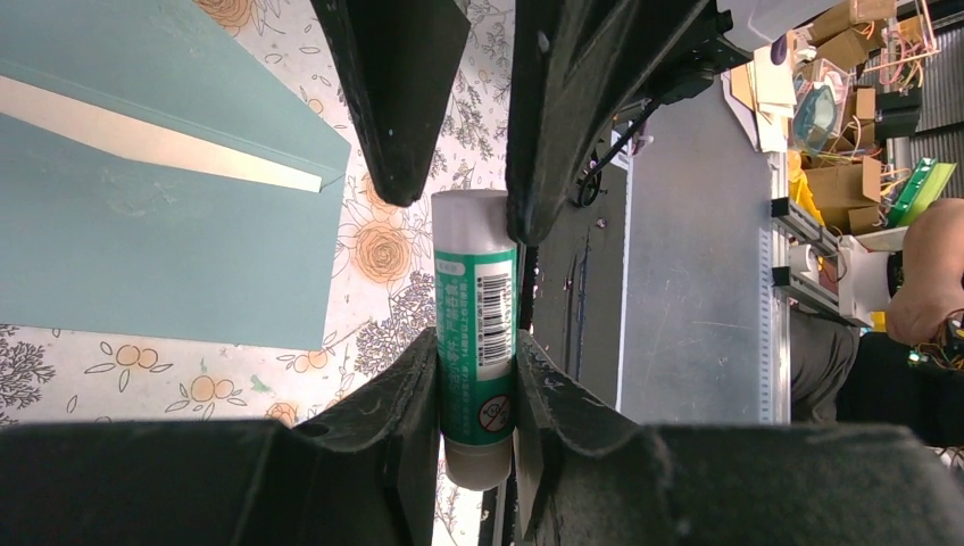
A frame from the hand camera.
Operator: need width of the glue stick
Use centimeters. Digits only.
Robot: 1.8
